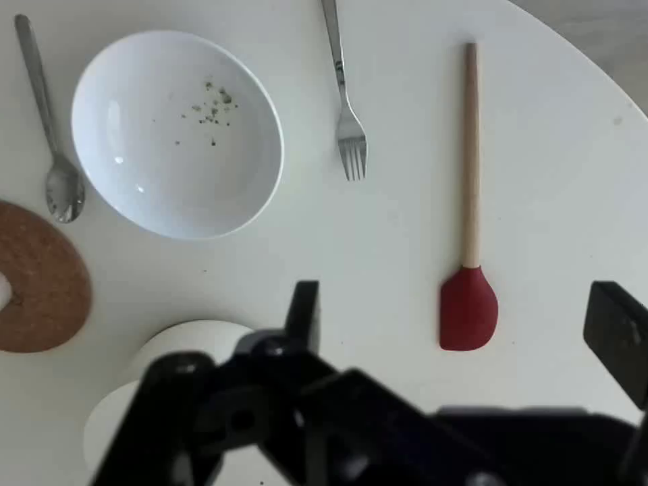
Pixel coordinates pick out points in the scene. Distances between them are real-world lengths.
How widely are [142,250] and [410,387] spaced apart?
1.114 feet

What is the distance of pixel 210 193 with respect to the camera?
49.5cm

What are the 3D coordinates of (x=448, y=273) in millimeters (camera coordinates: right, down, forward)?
(134, 33, 525)

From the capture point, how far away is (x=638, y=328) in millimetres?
125

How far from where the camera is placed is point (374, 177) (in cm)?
49.0

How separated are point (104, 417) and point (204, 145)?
26.8 cm

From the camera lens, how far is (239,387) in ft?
0.368

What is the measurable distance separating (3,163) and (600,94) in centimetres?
57.9

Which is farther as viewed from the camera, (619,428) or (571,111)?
(571,111)

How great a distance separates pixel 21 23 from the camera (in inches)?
18.07

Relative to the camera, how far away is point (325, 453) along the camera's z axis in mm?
98

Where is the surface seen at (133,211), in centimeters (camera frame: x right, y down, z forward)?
(-17.4, -2.9, 47.1)

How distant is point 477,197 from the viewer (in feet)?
1.592

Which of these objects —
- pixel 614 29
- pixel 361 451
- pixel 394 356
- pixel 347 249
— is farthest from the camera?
pixel 614 29

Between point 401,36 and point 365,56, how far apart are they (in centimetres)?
3.6

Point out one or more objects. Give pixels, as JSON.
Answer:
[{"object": "pot", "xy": [115, 411]}]

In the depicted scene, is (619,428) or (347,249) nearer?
(619,428)

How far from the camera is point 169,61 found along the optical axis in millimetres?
445
